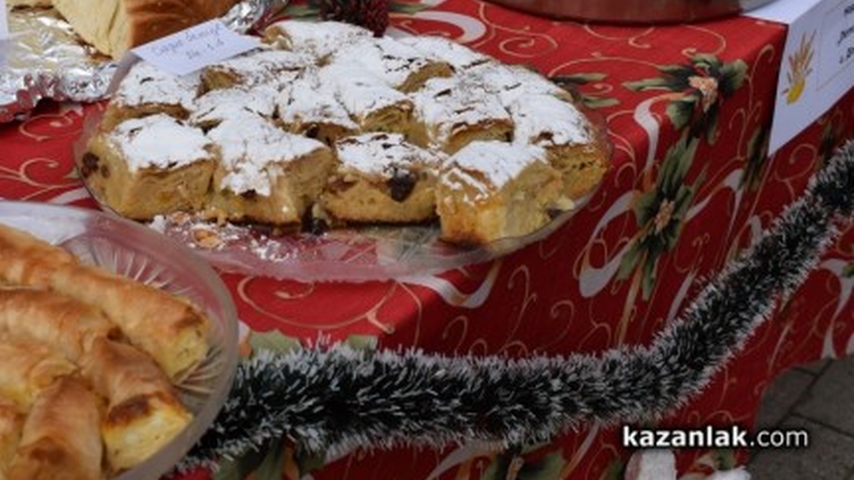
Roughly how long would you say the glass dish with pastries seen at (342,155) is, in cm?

around 35.2 centimeters

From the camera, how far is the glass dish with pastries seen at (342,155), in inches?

around 55.7 inches

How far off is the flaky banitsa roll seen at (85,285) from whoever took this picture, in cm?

around 126.6 centimeters

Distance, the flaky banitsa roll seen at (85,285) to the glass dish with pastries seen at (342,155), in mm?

around 230 millimeters

